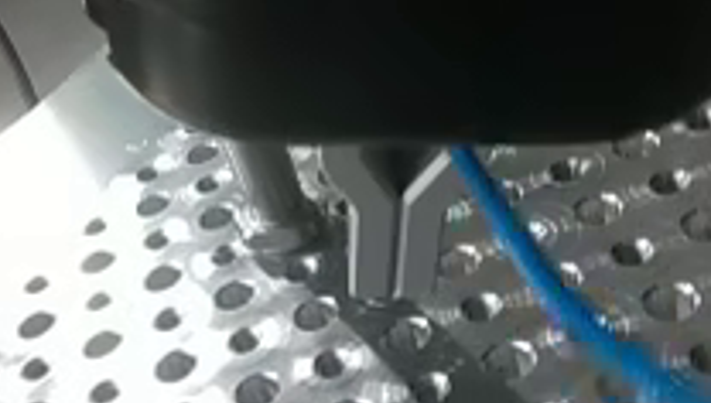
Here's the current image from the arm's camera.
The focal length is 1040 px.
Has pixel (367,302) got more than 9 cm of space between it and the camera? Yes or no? Yes.
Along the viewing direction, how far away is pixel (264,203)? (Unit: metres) 0.206 m or so.
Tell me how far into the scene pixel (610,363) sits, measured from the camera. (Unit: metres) About 0.167 m.
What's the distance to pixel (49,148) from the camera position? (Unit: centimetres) About 27.5 cm from the camera.
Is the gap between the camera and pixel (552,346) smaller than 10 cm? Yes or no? No.
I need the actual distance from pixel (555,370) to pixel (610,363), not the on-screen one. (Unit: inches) Straight line: 0.3 in.
